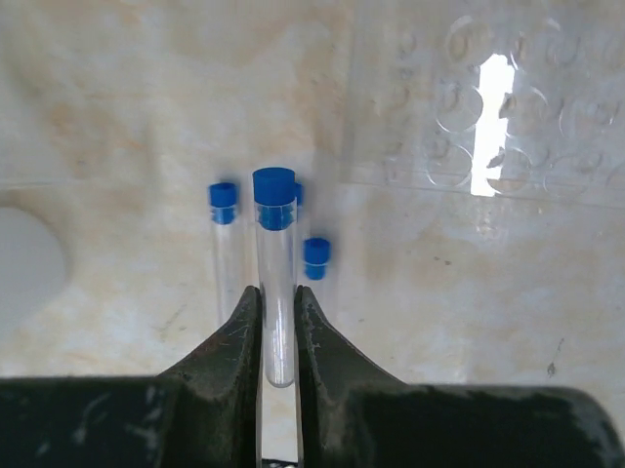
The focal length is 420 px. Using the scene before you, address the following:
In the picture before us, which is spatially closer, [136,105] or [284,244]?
[284,244]

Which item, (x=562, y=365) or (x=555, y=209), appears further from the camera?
(x=562, y=365)

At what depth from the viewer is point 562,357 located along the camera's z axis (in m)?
0.202

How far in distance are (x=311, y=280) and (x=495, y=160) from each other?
9.5 centimetres

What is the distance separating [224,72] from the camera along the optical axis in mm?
177

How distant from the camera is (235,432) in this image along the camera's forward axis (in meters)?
0.048

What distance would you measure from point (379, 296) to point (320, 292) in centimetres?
2.8

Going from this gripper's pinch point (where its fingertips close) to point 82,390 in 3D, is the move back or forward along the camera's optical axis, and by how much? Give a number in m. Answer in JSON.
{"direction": "back", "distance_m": 0.116}

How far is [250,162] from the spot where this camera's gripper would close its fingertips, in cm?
7.0

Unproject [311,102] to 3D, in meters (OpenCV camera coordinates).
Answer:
(-0.001, -0.055, 0.176)

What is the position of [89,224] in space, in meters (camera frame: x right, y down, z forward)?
(-0.117, -0.005, 0.215)

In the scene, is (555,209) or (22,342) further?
(22,342)

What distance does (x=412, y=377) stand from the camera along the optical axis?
0.219m

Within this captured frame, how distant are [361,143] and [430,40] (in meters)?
0.046

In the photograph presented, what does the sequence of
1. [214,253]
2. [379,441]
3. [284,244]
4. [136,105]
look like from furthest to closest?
1. [214,253]
2. [136,105]
3. [284,244]
4. [379,441]

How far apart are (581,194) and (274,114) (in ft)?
0.426

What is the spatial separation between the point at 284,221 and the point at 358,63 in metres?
0.080

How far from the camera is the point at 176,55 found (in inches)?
6.97

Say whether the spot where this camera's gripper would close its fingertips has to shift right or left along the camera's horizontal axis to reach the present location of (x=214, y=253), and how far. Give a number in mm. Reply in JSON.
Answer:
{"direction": "left", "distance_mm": 39}

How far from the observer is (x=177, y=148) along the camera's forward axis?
0.192 meters

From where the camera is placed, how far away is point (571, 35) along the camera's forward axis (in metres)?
0.154

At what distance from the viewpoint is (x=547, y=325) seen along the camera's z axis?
0.197 meters

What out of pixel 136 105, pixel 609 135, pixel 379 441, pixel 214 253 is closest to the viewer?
pixel 379 441

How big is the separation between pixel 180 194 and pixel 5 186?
0.100 m

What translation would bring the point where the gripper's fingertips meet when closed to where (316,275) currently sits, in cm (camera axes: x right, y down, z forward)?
(1.2, -0.2, 5.1)

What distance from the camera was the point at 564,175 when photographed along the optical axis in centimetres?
17.2

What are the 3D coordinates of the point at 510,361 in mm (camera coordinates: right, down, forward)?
(96, 62, 207)
